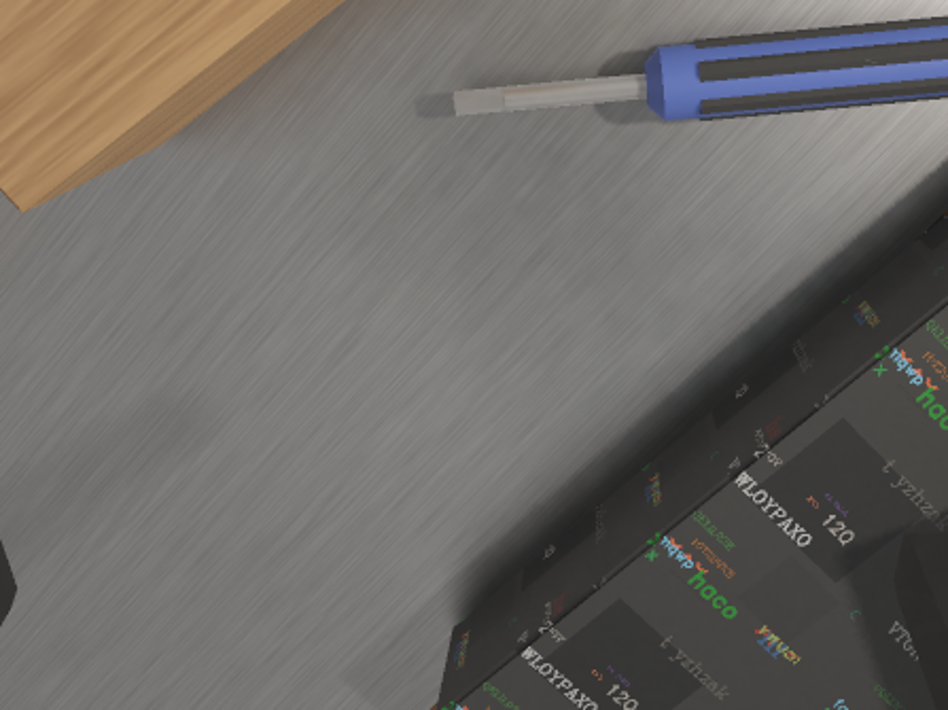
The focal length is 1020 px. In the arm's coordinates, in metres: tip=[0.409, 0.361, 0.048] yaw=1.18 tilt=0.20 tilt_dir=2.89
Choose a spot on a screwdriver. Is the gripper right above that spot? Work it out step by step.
Screwdriver: pixel (787, 73)
Spot straight below the gripper: (533, 224)
Error right in the picture ≈ 0.050 m
Error up in the picture ≈ 0.034 m
Picture right, in the arm's axes = (cos(yaw), sin(yaw)) = (cos(1.18), sin(1.18)) = (0.381, 0.925)
Picture up, in the arm's axes = (-sin(yaw), cos(yaw)) = (-0.925, 0.381)
Move = error right * picture right + error up * picture up = 0.050 * (0.381, 0.925) + 0.034 * (-0.925, 0.381) = (-0.012, 0.059) m
Target = tip + move = (0.409, 0.361) + (-0.012, 0.059) = (0.397, 0.420) m
Distance to move = sqrt((-0.012)^2 + 0.059^2) = 0.060 m
Lined up (within 0.02 m)? 0.060 >= 0.02, so no
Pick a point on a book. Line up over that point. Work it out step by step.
Book: pixel (929, 424)
Spot straight below the gripper: (533, 224)
Error right in the picture ≈ 0.079 m
Error up in the picture ≈ -0.031 m
Picture right, in the arm's axes = (cos(yaw), sin(yaw)) = (cos(1.18), sin(1.18)) = (0.381, 0.925)
Picture up, in the arm's axes = (-sin(yaw), cos(yaw)) = (-0.925, 0.381)
Move = error right * picture right + error up * picture up = 0.079 * (0.381, 0.925) + (-0.031) * (-0.925, 0.381) = (0.059, 0.061) m
Target = tip + move = (0.409, 0.361) + (0.059, 0.061) = (0.468, 0.422) m
Distance to move = sqrt(0.059^2 + 0.061^2) = 0.085 m
Lined up to begin with (within 0.02 m)? 0.085 >= 0.02, so no
